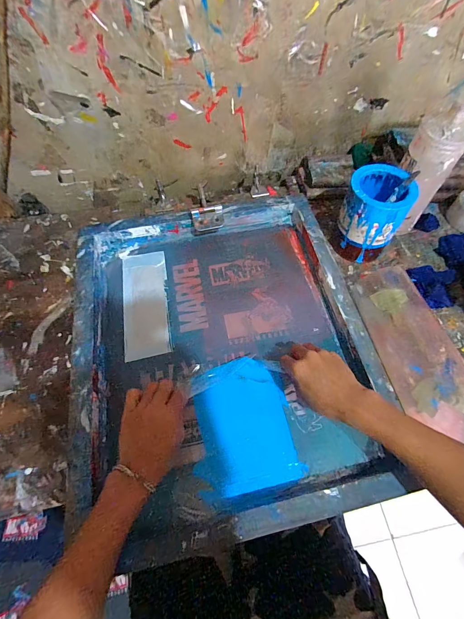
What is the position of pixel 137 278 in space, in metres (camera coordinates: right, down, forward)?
(-0.177, -0.057, 0.590)

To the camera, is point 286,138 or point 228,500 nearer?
point 228,500

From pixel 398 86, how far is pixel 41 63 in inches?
25.12

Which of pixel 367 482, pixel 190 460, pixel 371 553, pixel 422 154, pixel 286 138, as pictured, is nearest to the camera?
pixel 367 482

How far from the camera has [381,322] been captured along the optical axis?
0.526 metres

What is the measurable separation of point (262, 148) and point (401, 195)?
31.5 cm

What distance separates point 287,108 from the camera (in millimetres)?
615

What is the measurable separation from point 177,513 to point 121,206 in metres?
0.649

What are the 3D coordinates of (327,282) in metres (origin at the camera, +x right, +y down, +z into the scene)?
(0.169, -0.045, 0.533)

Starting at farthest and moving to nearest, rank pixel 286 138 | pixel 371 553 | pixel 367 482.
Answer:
pixel 371 553, pixel 286 138, pixel 367 482

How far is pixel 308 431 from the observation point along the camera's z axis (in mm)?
442

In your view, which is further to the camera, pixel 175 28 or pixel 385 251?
pixel 385 251

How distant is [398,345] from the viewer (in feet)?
1.656

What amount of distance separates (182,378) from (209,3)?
564 millimetres

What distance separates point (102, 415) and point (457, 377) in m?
0.546

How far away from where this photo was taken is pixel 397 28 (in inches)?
21.11

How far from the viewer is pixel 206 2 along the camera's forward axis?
47.6cm

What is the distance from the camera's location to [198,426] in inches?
17.52

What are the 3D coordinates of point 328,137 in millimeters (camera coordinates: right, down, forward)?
(213, -374, 681)

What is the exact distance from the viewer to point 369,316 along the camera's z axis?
0.533 metres

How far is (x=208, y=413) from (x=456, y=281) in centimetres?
51.7

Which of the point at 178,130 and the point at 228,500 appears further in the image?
the point at 178,130

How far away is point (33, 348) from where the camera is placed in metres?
0.528
